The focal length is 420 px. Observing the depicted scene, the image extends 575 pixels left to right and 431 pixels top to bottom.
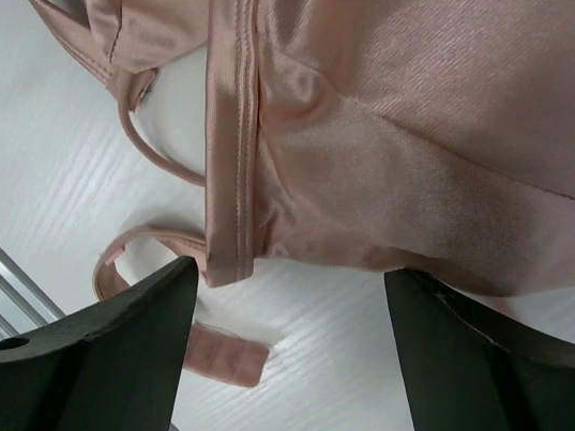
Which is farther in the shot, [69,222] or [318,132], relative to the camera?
[69,222]

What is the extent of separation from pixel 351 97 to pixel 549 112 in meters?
0.05

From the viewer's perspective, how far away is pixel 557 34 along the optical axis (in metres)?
0.10

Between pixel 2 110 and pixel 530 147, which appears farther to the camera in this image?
pixel 2 110

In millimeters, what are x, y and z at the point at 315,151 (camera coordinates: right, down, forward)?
(9, -20, 129)

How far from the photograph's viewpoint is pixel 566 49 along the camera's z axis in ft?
0.33

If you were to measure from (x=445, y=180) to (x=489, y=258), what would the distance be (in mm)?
27

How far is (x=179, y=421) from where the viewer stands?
0.23 metres

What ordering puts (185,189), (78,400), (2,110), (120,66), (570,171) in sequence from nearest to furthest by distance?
(78,400), (570,171), (120,66), (185,189), (2,110)

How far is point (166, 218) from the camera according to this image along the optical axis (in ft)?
0.59

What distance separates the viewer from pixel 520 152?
0.366 feet

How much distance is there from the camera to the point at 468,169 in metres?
0.12

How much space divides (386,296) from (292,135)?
0.07m

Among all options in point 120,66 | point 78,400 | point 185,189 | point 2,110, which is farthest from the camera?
point 2,110

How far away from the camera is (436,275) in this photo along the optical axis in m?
0.13

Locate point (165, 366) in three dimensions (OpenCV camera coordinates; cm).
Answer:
(-3.2, 4.0, 11.3)

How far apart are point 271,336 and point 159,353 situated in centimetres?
8.4

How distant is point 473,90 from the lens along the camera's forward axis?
4.34 inches

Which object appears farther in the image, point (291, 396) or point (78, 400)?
point (291, 396)

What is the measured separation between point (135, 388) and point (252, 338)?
3.93 inches

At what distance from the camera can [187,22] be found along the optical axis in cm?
13.3

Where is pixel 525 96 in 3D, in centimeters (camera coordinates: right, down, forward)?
(6.3, -3.2, 10.8)
